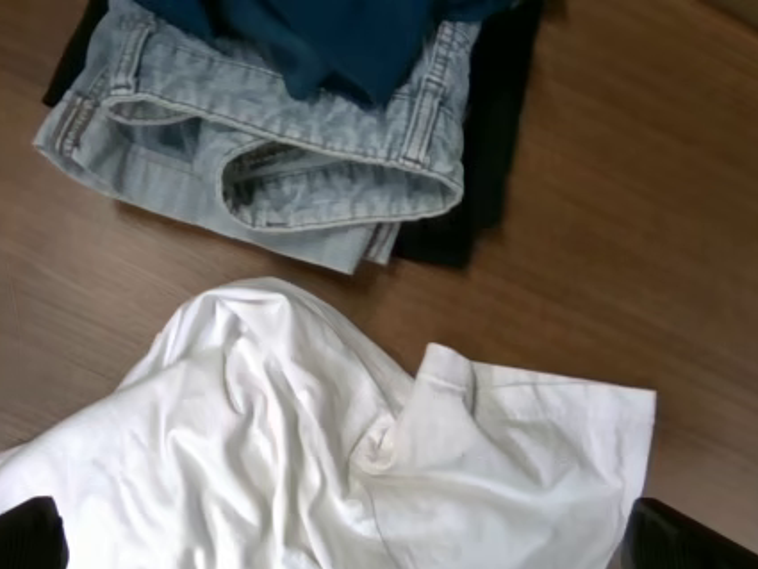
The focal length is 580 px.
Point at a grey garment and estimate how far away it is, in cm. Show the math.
Location: (179, 131)
Edge pixels: (42, 123), (461, 151)
Apparent size = sqrt((461 - 42)^2 + (151 - 123)^2) = 420 px
Actual size ≈ 21.7 cm
Distance from the camera = focal length * actual size / apparent size = 580 * 21.7 / 420 = 30.0 cm
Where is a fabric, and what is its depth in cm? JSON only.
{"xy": [305, 496], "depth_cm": 32.2}
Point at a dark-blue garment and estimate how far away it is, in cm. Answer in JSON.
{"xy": [341, 45], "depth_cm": 28.1}
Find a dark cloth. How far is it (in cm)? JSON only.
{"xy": [437, 239], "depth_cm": 36.0}
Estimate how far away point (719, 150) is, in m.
0.394
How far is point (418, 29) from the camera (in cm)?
29.4
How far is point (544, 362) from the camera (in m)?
0.375
